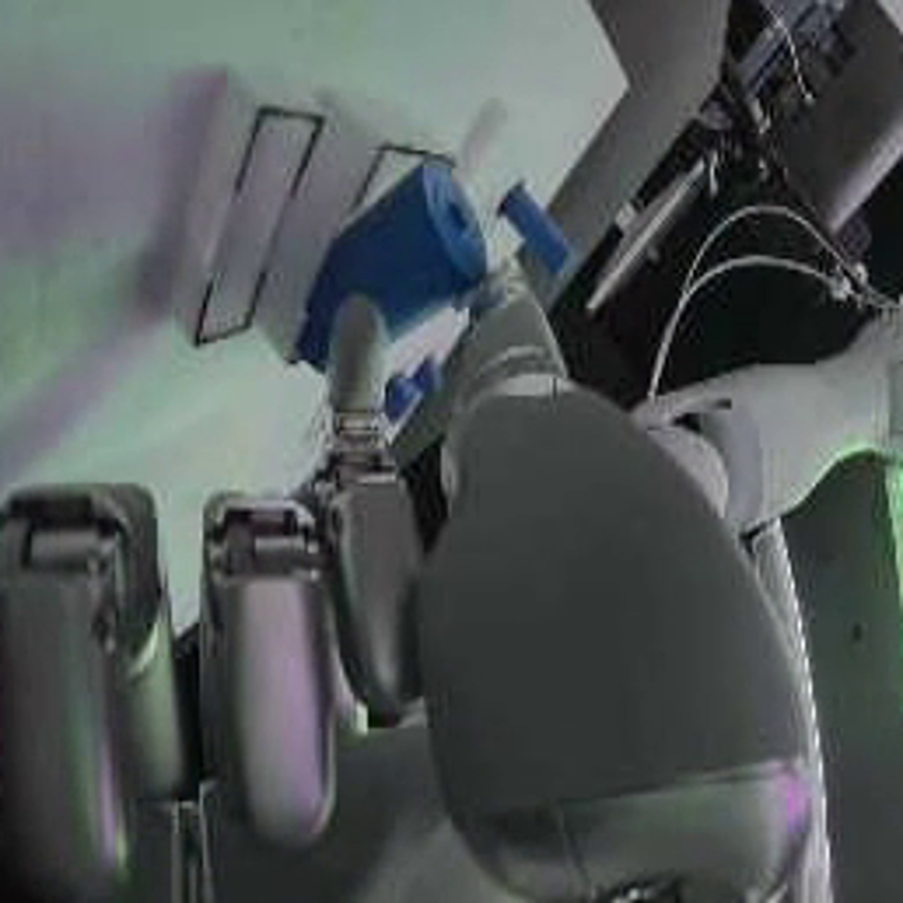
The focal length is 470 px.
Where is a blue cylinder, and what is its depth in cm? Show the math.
Position in the image: (414, 253)
Opposite edges: (347, 229), (423, 321)
Apparent span = sqrt((423 - 347)^2 + (321 - 229)^2) = 119 px
Physical span: about 2.9 cm
Depth = focal length * physical span / apparent span = 470 * 2.9 / 119 = 11.5 cm
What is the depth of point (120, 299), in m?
0.095
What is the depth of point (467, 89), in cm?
14.5
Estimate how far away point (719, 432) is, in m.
0.334
